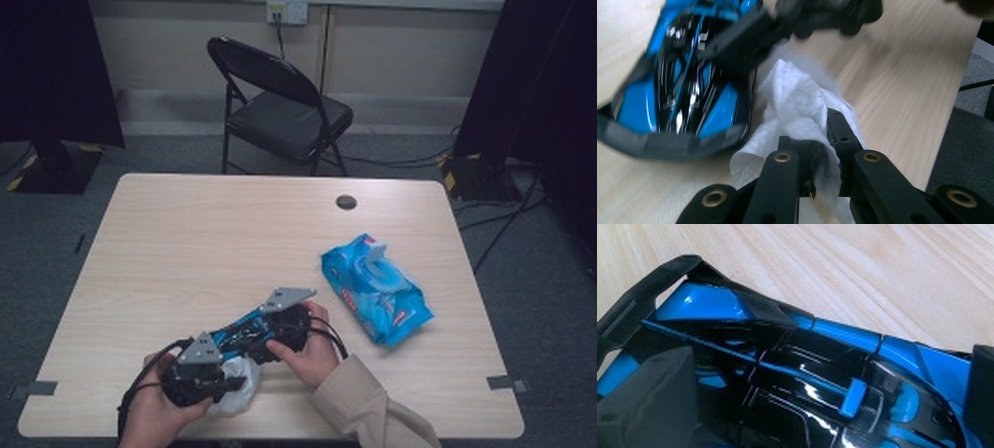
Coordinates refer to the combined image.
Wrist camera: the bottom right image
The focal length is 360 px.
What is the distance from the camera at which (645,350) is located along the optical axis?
0.118m

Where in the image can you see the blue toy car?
(806, 420)

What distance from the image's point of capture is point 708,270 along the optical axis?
13.6 cm

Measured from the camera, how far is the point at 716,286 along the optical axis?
0.431 feet

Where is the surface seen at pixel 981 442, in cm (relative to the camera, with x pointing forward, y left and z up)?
(8.8, -4.7, -2.7)

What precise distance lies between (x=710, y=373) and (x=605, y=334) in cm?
4.2

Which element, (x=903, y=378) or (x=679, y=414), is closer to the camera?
(x=679, y=414)

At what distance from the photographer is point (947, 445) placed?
95 millimetres

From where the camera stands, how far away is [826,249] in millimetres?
183

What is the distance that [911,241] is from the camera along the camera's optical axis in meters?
0.181

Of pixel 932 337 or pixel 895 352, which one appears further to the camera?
pixel 932 337

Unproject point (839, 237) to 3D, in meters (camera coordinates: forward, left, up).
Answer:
(0.188, -0.023, 0.051)

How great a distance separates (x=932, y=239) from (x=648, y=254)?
0.494ft

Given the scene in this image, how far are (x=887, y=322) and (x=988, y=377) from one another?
0.071m

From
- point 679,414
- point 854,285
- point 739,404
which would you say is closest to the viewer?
point 679,414

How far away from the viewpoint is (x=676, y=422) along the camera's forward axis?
0.245ft

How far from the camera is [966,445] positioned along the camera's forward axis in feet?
0.307

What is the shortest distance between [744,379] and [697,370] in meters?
0.019
